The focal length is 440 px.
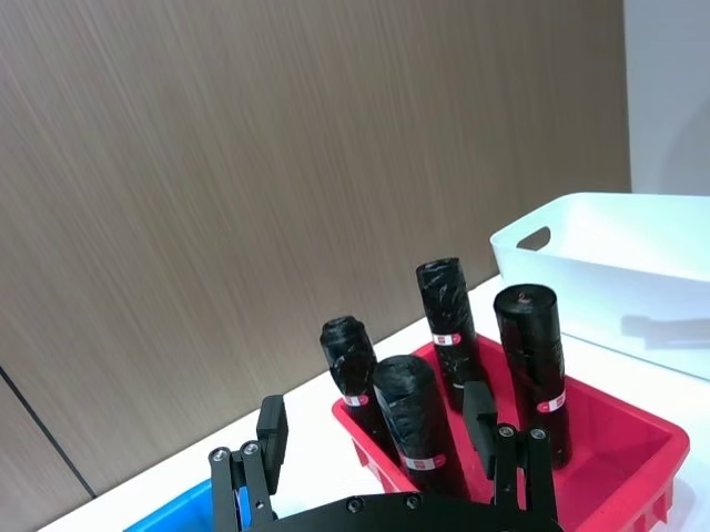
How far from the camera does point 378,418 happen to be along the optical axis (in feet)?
1.303

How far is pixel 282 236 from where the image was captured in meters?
0.547

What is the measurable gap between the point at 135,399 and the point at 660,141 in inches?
35.62

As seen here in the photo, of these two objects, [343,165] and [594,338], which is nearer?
[594,338]

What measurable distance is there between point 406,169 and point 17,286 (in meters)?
0.469

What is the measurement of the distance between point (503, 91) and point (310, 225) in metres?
0.362

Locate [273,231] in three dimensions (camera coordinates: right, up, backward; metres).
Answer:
(-0.103, 0.035, -0.540)

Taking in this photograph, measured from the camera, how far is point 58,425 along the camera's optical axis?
46.6 centimetres

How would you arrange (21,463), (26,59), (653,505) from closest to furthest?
(653,505), (26,59), (21,463)

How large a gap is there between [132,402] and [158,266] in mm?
161

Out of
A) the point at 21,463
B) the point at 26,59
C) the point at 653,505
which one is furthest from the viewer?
the point at 21,463

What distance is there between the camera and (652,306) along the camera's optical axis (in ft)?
1.345

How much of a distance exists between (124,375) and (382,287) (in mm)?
340

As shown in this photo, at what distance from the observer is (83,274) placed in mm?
456

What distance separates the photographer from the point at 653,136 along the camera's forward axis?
764 mm

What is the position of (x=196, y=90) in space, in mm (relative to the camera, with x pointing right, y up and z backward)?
(-175, 185, -475)

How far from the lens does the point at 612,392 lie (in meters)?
0.428

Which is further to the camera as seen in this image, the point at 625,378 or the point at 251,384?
the point at 251,384

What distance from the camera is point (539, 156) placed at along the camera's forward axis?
712mm

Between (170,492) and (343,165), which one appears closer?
(170,492)

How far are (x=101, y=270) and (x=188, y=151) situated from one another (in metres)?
0.158

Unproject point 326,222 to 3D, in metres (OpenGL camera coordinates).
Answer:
(-0.039, 0.049, -0.569)

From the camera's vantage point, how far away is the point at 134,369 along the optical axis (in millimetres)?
493
